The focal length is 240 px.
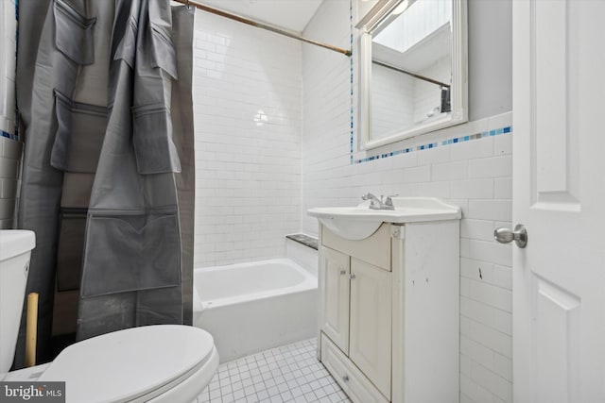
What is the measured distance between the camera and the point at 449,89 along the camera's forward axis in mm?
1075

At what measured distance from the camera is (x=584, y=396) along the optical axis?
1.39ft

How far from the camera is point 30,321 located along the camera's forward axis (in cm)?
78

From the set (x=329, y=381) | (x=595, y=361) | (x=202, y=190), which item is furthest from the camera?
(x=202, y=190)

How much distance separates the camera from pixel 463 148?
1.00 meters

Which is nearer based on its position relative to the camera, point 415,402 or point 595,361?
point 595,361

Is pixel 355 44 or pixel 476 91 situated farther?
pixel 355 44

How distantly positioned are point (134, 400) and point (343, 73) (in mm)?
2081

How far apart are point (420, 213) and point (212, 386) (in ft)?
4.38

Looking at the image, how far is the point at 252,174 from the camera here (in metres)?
2.31

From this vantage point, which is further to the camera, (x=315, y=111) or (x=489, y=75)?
(x=315, y=111)

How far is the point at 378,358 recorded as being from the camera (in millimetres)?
972

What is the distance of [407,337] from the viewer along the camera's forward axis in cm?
87

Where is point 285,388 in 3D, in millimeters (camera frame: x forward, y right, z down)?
(1231, -85, 962)

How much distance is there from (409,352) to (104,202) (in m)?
1.33

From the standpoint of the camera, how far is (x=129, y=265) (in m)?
1.04

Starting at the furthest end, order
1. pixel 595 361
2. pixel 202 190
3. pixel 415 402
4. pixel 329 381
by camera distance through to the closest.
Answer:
pixel 202 190
pixel 329 381
pixel 415 402
pixel 595 361

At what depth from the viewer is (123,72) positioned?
104 cm

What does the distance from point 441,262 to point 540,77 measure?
2.20ft

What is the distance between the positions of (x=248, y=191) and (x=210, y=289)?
0.92 metres

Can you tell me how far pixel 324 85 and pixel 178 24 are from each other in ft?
3.98

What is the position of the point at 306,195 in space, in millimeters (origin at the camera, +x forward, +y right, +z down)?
(2426, 43, -57)

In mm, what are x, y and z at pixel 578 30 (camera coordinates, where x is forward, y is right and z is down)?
(452, 520, -323)
